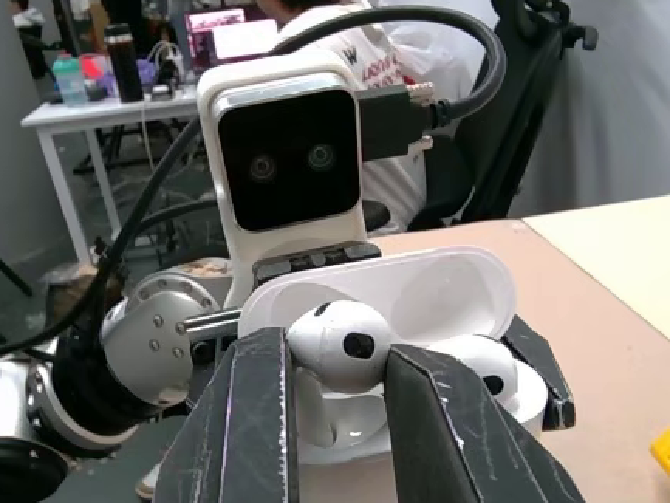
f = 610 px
1. What width must the gripper clear to close on the earbud @ [341, 339]? Answer in cm. Just the number.
1.7
